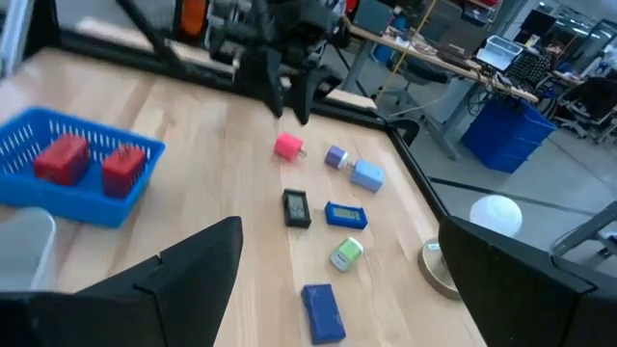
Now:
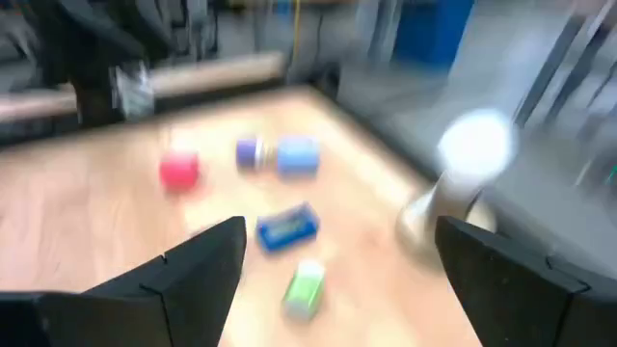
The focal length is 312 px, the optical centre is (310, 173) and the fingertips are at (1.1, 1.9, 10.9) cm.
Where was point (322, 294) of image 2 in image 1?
[355, 263]
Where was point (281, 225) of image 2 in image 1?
[342, 211]
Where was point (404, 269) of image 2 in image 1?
[414, 279]
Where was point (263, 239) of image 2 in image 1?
[326, 215]
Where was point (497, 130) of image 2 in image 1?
[517, 210]
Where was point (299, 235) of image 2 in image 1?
[350, 225]
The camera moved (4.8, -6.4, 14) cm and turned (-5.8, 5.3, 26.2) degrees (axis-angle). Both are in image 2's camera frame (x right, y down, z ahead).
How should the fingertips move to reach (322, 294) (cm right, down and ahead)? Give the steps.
Same point in image 1: (355, 263)
Lens distortion: small
With the camera's turn undone = (355, 263) rotated by (5.8, -5.3, -26.2) degrees = (353, 208)
Parallax in y = 208 − 294 = -86 px
Pixels from centre = 208 − 173 = 35 px
Depth = (focal length × move down − pixels from centre × move ahead) / parallax = (312 × (-6.4) − 35 × 14) / (-86) = (-1996.8 − 490) / (-86) = -2486.8 / (-86) = 28.9 cm
Right of the camera = (x − centre x) × depth / focal length = (322 − 310) × 28.9 / 312 = 1.1 cm
Down from the camera = (y − centre y) × depth / focal length = (294 − 173) × 28.9 / 312 = 11.2 cm
Offset = (right, down, depth) − fingertips = (1.1, 11.2, 28.9) − (1.1, 1.9, 10.9) = (0.0, 9.3, 18.0) cm
Would closing now pinch that exact spot? no
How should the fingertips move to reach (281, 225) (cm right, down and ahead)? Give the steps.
Same point in image 1: (342, 211)
Lens distortion: small
With the camera's turn undone = (342, 211) rotated by (5.8, -5.3, -26.2) degrees = (320, 169)
Parallax in y = 169 − 225 = -56 px
Pixels from centre = 169 − 173 = -4 px
Depth = (focal length × move down − pixels from centre × move ahead) / parallax = (312 × (-6.4) − (-4) × 14) / (-56) = (-1996.8 − (-56)) / (-56) = -1940.8 / (-56) = 34.7 cm
Right of the camera = (x − centre x) × depth / focal length = (281 − 310) × 34.7 / 312 = -3.2 cm
Down from the camera = (y − centre y) × depth / focal length = (225 − 173) × 34.7 / 312 = 5.8 cm
Offset = (right, down, depth) − fingertips = (-3.2, 5.8, 34.7) − (1.1, 1.9, 10.9) = (-4.3, 3.9, 23.8) cm
Would closing now pinch that exact spot? no
